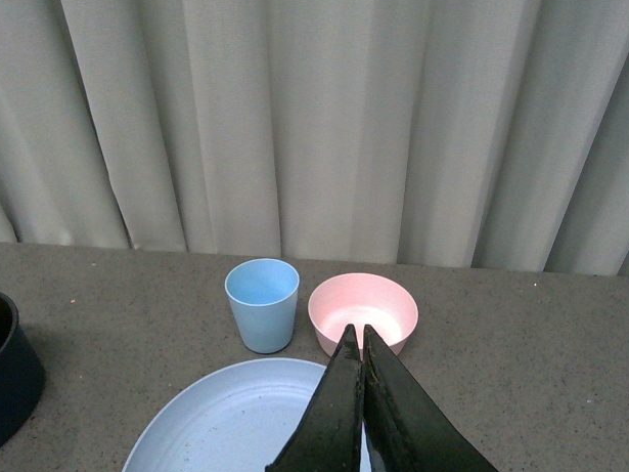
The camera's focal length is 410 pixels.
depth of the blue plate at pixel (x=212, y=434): 0.362 meters
